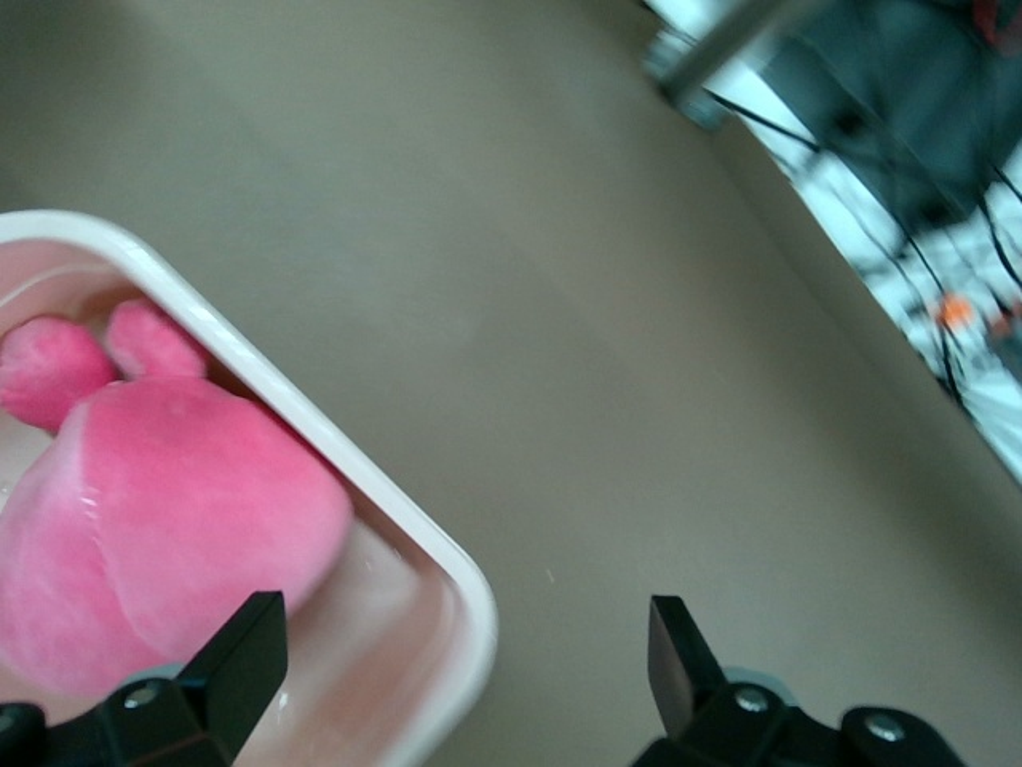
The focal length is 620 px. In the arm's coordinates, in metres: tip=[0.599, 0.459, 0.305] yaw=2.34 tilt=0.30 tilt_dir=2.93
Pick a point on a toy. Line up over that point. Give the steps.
Toy: pixel (171, 502)
Going straight down, the gripper lands at: (413, 515)
Gap right in the picture ≈ -0.112 m
Gap up in the picture ≈ 0.014 m
Picture right, in the arm's axes = (cos(yaw), sin(yaw)) = (cos(2.34), sin(2.34)) = (-0.696, 0.718)
Picture up, in the arm's axes = (-sin(yaw), cos(yaw)) = (-0.718, -0.696)
Move = gap right × picture right + gap up × picture up = -0.112 × (-0.696, 0.718) + 0.014 × (-0.718, -0.696) = (0.068, -0.090) m
Target = tip + move = (0.599, 0.459) + (0.068, -0.090) = (0.667, 0.369) m
Length of the move = √(0.068² + (-0.090)²) = 0.113 m
Lined up before the move (within 0.02 m)? 0.113 ≥ 0.02, so no
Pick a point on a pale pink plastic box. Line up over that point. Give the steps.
Pale pink plastic box: pixel (395, 638)
Going straight down, the gripper lands at: (413, 515)
Gap right in the picture ≈ -0.003 m
Gap up in the picture ≈ -0.097 m
Picture right, in the arm's axes = (cos(yaw), sin(yaw)) = (cos(2.34), sin(2.34)) = (-0.696, 0.718)
Picture up, in the arm's axes = (-sin(yaw), cos(yaw)) = (-0.718, -0.696)
Move = gap right × picture right + gap up × picture up = -0.003 × (-0.696, 0.718) + (-0.097) × (-0.718, -0.696) = (0.072, 0.065) m
Target = tip + move = (0.599, 0.459) + (0.072, 0.065) = (0.671, 0.524) m
Length of the move = √(0.072² + 0.065²) = 0.097 m
Lined up before the move (within 0.02 m)? 0.097 ≥ 0.02, so no
